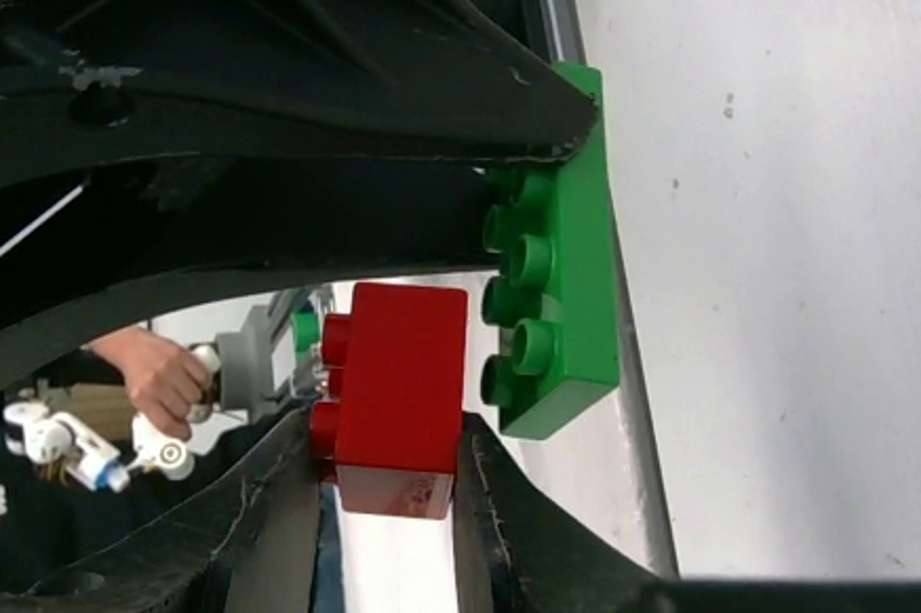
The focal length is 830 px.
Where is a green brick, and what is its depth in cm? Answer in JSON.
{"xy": [553, 306], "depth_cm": 13.5}
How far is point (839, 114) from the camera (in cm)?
25.7
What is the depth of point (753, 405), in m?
0.298
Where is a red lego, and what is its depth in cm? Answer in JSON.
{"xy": [388, 422], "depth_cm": 13.3}
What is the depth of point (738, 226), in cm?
30.2
